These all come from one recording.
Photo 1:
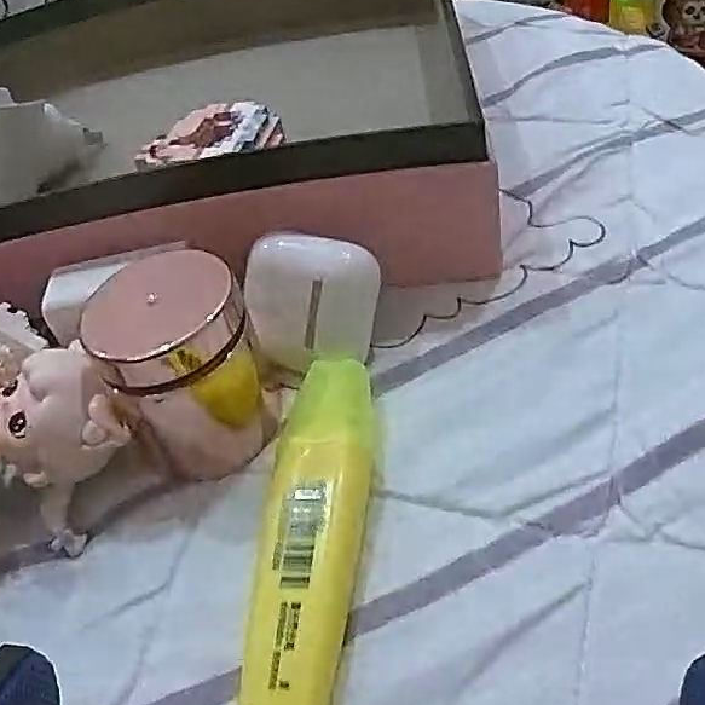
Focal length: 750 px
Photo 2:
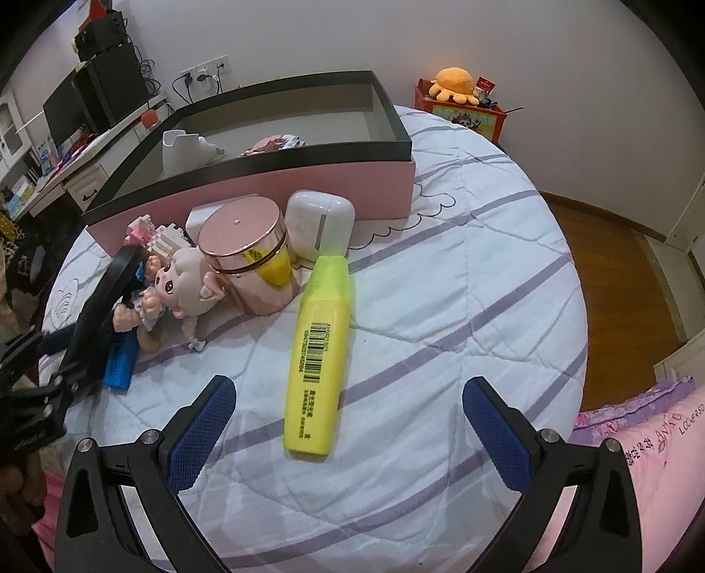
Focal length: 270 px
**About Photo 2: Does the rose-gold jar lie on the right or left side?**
left

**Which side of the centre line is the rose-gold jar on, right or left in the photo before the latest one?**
left

